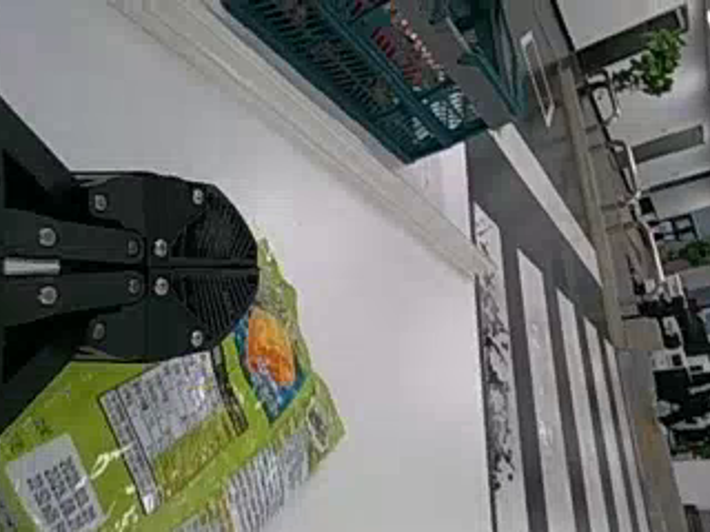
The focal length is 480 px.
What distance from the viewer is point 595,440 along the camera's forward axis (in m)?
3.993

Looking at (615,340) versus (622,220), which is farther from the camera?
(622,220)

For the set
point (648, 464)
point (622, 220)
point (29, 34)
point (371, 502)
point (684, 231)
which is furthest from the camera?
point (684, 231)

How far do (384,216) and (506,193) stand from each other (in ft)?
10.808

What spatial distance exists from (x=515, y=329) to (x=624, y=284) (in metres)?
4.746

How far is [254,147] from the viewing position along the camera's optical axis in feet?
1.370

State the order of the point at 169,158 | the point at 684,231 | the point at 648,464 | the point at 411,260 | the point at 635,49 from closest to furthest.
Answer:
the point at 169,158 → the point at 411,260 → the point at 648,464 → the point at 635,49 → the point at 684,231

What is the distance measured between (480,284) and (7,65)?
261.3 cm

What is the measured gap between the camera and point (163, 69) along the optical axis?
36.4 centimetres

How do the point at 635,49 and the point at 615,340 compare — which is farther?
the point at 635,49

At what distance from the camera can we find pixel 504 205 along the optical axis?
11.385 feet

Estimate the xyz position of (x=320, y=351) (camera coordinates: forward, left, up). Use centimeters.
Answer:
(41.8, 2.8, -7.3)

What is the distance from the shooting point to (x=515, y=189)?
3.844 meters

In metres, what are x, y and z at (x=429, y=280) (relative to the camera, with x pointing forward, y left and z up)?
(0.602, -0.095, -0.018)

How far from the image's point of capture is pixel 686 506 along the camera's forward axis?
7.074m

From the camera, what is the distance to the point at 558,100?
690.4cm

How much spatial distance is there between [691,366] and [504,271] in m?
7.383

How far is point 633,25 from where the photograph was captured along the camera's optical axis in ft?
27.244

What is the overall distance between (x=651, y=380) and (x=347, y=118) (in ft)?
26.128

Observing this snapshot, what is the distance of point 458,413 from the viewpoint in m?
0.574

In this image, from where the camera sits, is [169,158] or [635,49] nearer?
[169,158]

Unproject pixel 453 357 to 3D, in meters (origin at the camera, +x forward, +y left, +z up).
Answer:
(0.604, -0.126, -0.117)

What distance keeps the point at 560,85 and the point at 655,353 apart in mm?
4856
